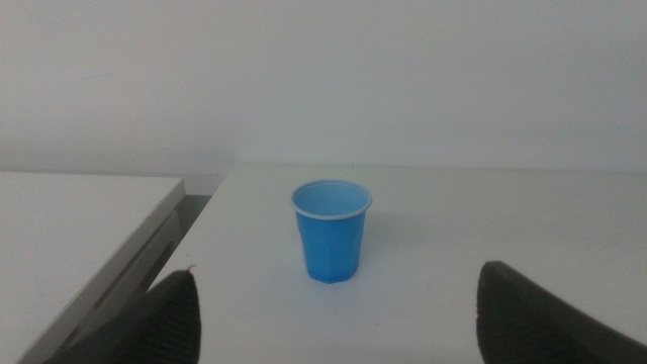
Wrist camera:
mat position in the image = Not in view
the surface at (59, 349) camera depth = 36.7 cm
